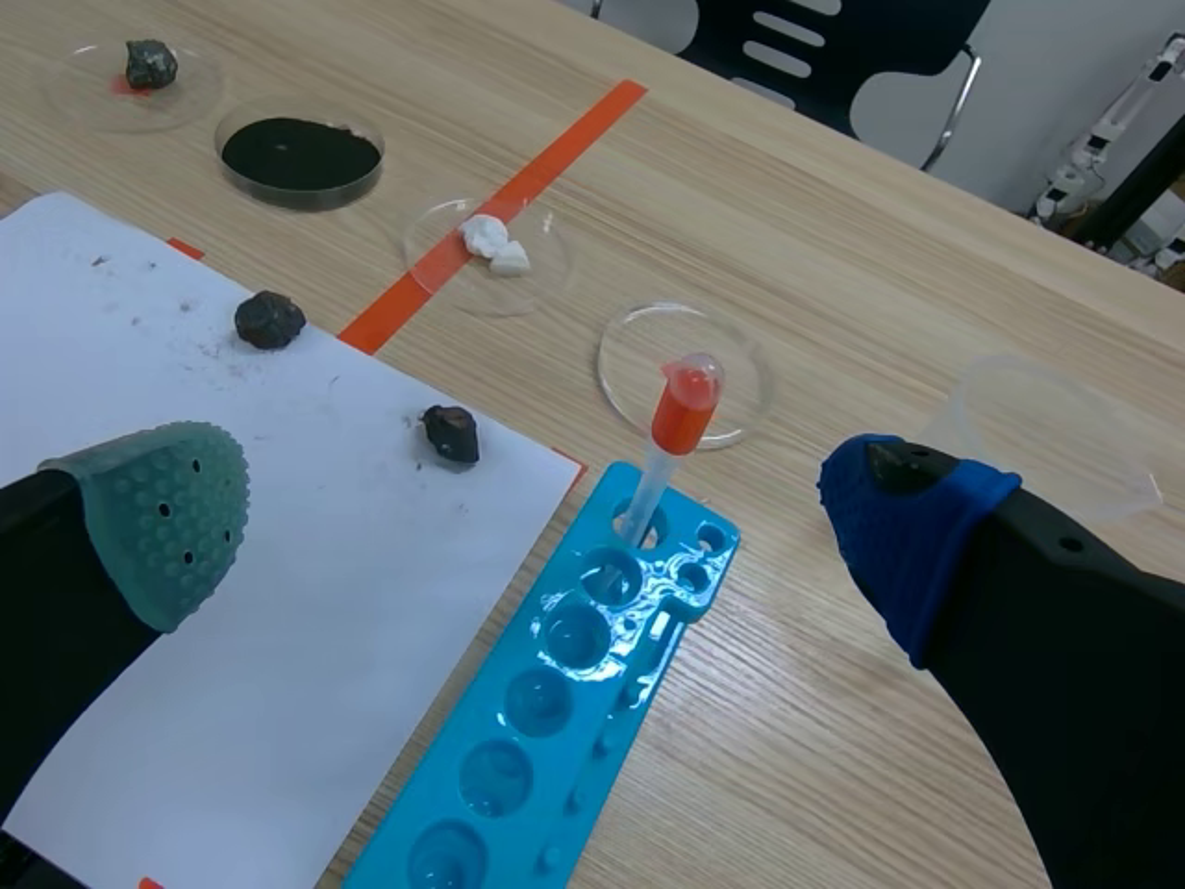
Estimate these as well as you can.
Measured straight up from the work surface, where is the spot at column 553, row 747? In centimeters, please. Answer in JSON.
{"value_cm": 7.2}
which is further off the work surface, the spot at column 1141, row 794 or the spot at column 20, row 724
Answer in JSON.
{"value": "spot at column 1141, row 794"}
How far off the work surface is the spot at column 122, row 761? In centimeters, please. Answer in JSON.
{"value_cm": 0.0}
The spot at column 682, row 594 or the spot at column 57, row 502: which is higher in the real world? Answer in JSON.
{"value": "spot at column 57, row 502"}
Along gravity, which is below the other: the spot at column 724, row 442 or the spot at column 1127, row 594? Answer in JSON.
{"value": "spot at column 724, row 442"}
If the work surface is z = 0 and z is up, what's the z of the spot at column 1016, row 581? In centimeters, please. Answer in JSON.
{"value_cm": 21.2}
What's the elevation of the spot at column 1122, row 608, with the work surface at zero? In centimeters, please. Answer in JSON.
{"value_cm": 22.3}
